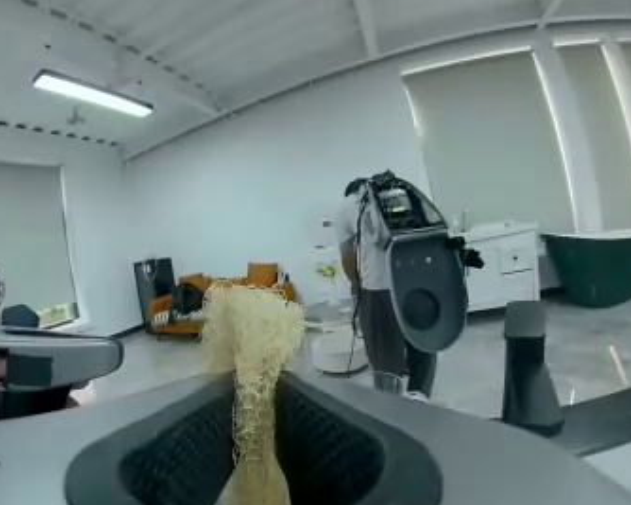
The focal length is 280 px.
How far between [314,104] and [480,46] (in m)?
1.934

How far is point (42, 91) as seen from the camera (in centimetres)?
174.0

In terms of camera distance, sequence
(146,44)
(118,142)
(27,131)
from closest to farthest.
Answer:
1. (146,44)
2. (27,131)
3. (118,142)

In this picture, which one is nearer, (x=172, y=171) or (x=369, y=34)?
(x=369, y=34)

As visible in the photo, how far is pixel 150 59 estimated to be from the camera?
1.973 meters

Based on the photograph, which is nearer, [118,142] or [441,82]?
[441,82]

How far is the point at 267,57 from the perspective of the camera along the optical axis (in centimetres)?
248.2

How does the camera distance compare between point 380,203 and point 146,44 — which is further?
point 146,44

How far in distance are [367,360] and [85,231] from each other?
3.779 m

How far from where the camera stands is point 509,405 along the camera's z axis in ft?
1.019

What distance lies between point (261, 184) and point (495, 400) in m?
2.870

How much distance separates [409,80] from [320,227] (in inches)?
71.97

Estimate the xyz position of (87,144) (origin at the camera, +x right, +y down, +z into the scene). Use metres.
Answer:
(-3.192, -1.538, 3.093)

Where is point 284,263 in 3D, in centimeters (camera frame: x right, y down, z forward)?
(-34.9, 13.0, 321.7)

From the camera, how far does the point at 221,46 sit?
2.133 meters

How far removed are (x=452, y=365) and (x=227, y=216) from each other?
2.765m

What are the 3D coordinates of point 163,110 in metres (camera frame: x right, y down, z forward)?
(-1.860, -1.791, 2.993)

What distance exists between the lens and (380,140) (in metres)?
2.820

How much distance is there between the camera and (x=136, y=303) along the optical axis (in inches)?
144.74

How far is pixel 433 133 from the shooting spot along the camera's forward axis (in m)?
2.728

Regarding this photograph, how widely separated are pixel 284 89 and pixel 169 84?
1222 millimetres

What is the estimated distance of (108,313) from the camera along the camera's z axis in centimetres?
326.1

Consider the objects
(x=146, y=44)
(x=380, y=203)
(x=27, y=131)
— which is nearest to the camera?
(x=380, y=203)
